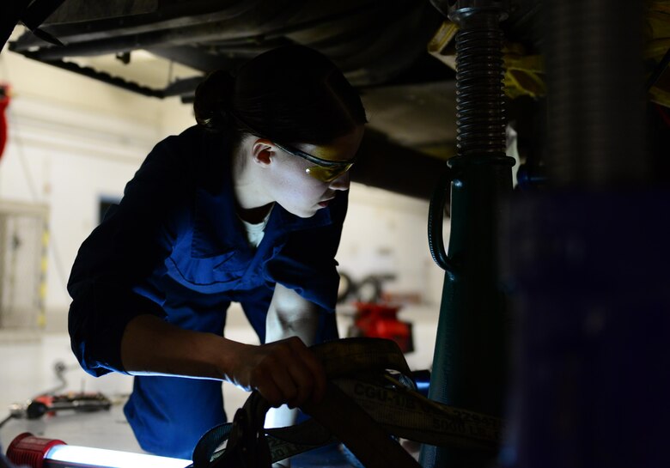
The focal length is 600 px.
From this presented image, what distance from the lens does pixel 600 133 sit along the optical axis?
0.36 meters

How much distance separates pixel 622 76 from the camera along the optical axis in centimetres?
37

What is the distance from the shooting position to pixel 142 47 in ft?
5.42

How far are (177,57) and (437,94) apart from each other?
91 cm

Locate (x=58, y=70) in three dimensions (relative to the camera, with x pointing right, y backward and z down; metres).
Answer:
(-3.20, -6.98, -1.89)

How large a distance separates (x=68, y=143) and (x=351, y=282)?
387 centimetres

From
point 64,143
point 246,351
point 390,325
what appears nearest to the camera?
point 246,351

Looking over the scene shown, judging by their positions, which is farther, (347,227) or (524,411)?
(347,227)

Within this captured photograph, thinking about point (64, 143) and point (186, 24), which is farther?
point (64, 143)

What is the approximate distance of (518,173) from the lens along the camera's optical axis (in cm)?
132

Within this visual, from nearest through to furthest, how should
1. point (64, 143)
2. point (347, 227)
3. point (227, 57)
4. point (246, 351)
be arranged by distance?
point (246, 351) → point (227, 57) → point (64, 143) → point (347, 227)

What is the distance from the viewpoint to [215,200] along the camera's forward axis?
1128 millimetres

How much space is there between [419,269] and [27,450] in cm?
1138

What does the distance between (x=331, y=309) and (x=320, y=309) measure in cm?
6

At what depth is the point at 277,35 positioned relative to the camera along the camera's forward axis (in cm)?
174

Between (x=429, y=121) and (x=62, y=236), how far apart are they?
6094 millimetres

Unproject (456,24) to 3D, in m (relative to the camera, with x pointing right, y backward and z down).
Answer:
(0.23, -1.15, -0.40)

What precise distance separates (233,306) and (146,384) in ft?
22.6

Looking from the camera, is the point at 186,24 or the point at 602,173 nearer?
the point at 602,173

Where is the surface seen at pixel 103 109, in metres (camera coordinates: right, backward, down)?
(-2.91, -7.58, -1.56)

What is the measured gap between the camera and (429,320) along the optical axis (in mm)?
7758

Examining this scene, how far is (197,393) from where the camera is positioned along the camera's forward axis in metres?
1.53

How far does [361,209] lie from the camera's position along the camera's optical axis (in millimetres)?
11219
